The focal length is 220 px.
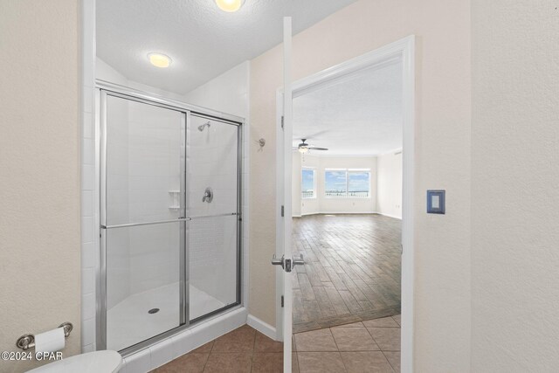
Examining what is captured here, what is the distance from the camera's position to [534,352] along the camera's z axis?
0.70 m

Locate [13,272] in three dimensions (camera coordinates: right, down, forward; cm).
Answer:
(-118, 38, 99)

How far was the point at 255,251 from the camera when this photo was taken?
85.1 inches

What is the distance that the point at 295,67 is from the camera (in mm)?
1825

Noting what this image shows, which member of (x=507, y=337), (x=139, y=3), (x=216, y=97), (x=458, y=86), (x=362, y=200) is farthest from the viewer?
(x=362, y=200)

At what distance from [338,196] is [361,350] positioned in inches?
348

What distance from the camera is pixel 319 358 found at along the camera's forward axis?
174 cm

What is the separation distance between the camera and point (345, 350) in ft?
5.98

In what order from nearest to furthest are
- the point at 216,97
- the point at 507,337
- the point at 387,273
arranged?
the point at 507,337 → the point at 216,97 → the point at 387,273

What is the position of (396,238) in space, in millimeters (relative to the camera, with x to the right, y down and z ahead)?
(2826, 1249, 5422)

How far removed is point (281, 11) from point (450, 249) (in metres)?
1.82

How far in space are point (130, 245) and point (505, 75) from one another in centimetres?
305

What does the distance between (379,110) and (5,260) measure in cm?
462

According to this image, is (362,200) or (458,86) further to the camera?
(362,200)

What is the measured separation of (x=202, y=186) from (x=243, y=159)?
491 millimetres

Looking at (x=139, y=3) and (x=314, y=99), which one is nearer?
(x=139, y=3)

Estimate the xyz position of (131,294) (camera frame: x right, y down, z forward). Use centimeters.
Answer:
(-158, 116, 239)

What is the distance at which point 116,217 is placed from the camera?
194 cm

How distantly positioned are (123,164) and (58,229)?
1.21 meters

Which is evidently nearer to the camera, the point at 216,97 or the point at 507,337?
the point at 507,337

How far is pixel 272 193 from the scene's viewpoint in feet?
6.64

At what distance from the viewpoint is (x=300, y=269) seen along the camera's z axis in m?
3.49

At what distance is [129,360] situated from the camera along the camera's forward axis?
1493 millimetres
